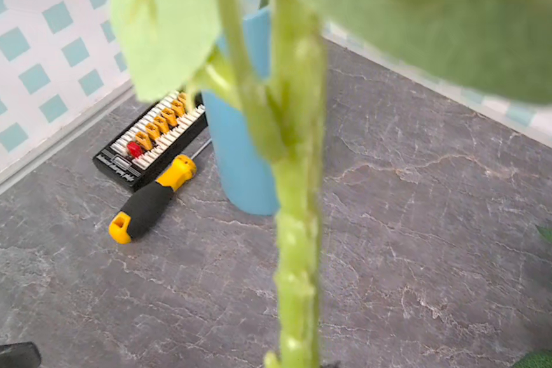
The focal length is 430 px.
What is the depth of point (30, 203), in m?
0.470
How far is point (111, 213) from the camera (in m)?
0.458
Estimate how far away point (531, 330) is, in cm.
37.0
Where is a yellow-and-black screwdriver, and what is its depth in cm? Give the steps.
Pixel: (144, 209)
Edges: (118, 242), (186, 155)
Apparent size = √((186 − 118)² + (242 − 155)²) = 110 px
Actual size ≈ 10.8 cm
Distance from the camera = focal length × actual size ÷ apparent size = 430 × 10.8 ÷ 110 = 42.2 cm
